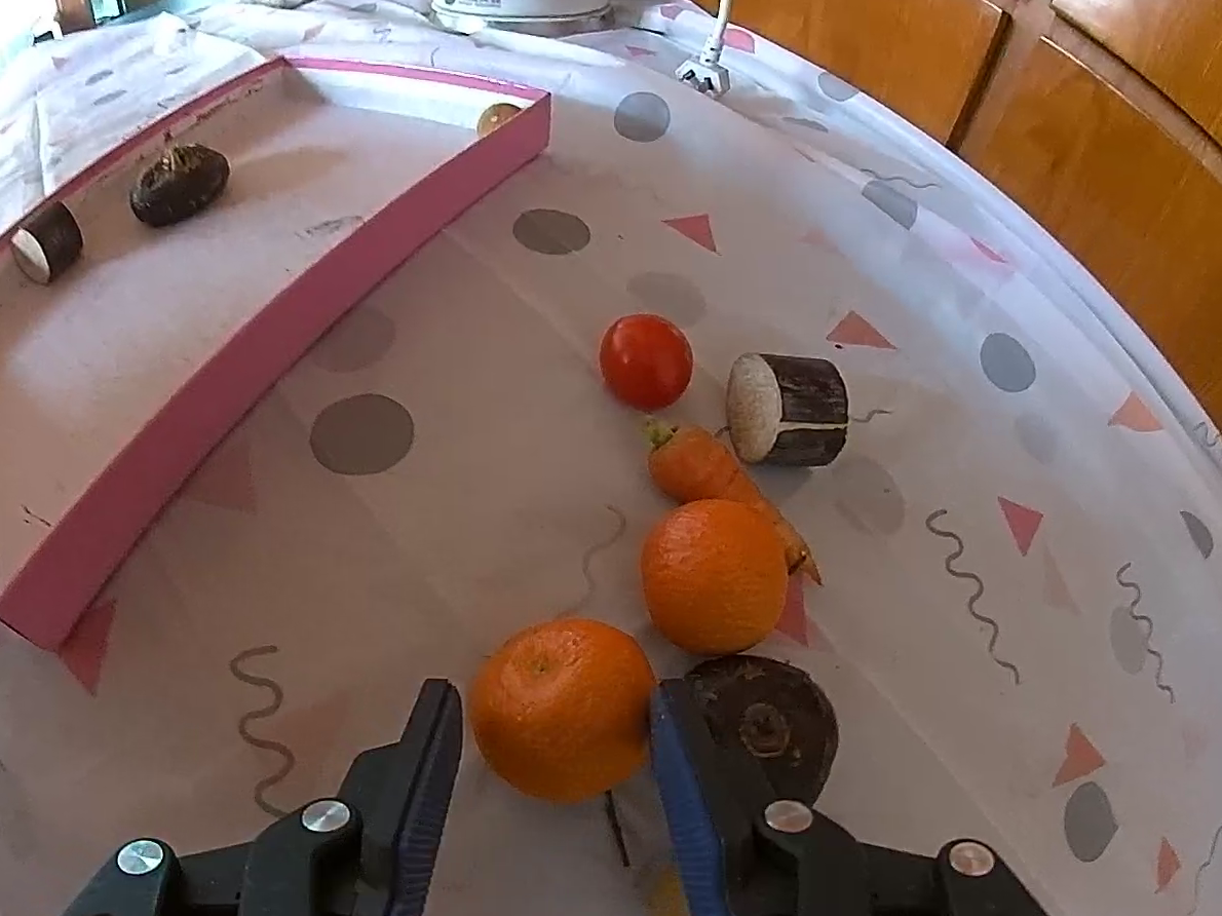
<question>If the image is revealed gradually from the bottom up, which of the dark round fruit at [185, 179] or the small carrot at [693, 466] appears first?</question>
<answer>the small carrot</answer>
<question>Reading this photo left to right like a line of text, which comes first, the dark round fruit at [185, 179] or the red tomato at [647, 359]?</question>
<answer>the dark round fruit</answer>
<question>Project the centers of the dark round fruit at [185, 179] and the small carrot at [693, 466] onto the image's horizontal axis. Which end of the resulting interval, right or left, comes from the dark round fruit at [185, 179]?</question>
<answer>left</answer>
